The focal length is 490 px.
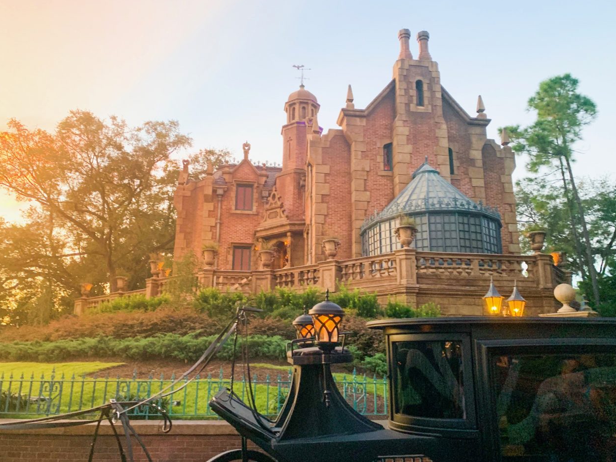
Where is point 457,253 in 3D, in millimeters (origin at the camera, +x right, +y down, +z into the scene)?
(4917, 751, 16191)

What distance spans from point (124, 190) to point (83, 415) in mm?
27782

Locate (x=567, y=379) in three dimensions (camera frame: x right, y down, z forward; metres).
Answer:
(2.23, 1.28, 4.27)

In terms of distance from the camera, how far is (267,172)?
35.6m

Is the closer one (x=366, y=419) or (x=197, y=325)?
(x=366, y=419)

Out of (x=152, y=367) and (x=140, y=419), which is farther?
(x=152, y=367)

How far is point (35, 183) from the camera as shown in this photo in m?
30.9

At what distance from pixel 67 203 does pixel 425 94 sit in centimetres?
2315

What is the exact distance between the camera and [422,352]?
461 centimetres

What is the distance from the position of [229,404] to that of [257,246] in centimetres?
2644

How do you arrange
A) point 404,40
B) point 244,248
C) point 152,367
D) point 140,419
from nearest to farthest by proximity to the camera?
point 140,419 → point 152,367 → point 404,40 → point 244,248

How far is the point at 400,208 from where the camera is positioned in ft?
65.6

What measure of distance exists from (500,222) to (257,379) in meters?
14.4

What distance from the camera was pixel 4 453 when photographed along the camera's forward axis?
23.7 ft

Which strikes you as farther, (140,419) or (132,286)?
(132,286)

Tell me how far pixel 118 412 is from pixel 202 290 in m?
11.9

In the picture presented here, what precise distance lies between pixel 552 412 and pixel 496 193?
73.4 ft

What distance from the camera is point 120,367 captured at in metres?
11.3

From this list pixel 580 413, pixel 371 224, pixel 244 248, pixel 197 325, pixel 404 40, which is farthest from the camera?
pixel 244 248

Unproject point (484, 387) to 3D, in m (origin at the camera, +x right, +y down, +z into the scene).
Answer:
(1.53, 1.35, 4.27)

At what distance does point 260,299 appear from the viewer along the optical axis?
15790mm

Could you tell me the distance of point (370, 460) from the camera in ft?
14.2

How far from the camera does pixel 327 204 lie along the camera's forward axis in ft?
76.7
